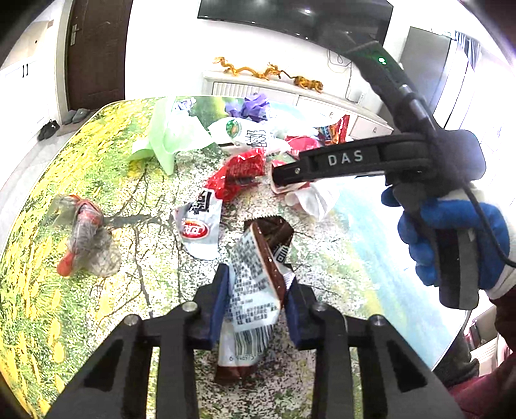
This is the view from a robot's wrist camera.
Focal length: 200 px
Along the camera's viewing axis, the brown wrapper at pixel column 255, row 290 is 94 millimeters out.
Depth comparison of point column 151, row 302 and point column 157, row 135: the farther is point column 157, row 135.
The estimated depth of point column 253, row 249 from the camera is 102 millimeters.
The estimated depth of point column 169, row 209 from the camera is 160 millimeters.
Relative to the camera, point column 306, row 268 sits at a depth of 149 millimeters.
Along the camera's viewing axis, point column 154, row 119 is 165 millimeters out.
